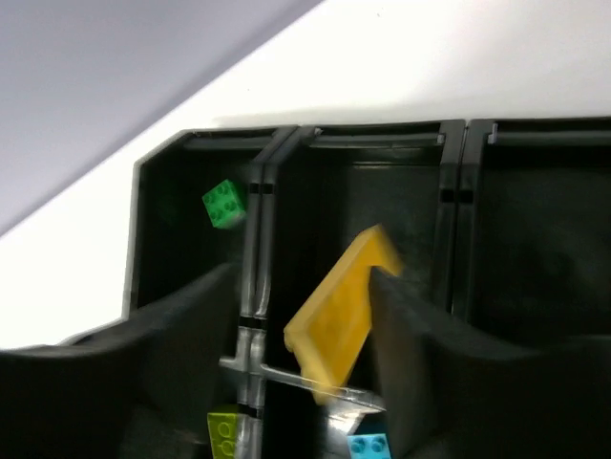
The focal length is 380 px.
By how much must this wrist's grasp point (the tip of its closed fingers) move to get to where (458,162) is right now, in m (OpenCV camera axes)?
(0.086, -0.055, 0.059)

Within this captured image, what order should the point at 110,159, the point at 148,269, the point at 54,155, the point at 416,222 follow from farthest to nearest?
the point at 110,159
the point at 54,155
the point at 148,269
the point at 416,222

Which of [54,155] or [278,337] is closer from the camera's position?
[278,337]

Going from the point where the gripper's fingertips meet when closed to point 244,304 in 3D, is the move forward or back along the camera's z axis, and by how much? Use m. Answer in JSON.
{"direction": "forward", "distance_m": 0.100}

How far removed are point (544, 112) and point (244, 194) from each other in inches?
9.36

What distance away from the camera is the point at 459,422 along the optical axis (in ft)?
0.19

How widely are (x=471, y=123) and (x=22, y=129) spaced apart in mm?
355

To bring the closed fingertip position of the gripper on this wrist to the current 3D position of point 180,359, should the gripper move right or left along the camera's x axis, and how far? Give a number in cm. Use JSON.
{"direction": "left", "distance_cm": 2.7}

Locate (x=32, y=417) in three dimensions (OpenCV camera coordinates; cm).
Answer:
(-3.7, 2.5, 4.9)

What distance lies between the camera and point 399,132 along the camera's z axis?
26.4 cm

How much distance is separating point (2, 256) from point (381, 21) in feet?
1.85

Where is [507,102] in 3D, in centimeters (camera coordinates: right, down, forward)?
(13.1, -8.4, 25.1)

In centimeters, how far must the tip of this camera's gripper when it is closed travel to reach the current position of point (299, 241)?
13.0

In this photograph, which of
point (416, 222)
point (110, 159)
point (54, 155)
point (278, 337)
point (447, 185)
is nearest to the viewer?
point (447, 185)

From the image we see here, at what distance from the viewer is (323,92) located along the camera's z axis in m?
0.31

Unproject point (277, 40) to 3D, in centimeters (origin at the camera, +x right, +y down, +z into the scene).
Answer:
(-3.1, -16.1, 32.1)

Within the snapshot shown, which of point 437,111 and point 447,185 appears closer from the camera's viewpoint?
point 447,185

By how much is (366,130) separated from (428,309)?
198 millimetres

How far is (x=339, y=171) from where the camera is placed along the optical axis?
30.4cm

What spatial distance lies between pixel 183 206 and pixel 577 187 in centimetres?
30.1

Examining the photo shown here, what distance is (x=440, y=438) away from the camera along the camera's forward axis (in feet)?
0.22

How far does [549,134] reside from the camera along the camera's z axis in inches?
8.72

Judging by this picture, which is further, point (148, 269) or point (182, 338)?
point (148, 269)

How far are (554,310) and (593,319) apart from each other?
22 mm

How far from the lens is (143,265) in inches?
11.82

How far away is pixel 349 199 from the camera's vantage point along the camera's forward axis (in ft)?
0.99

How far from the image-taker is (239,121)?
0.34m
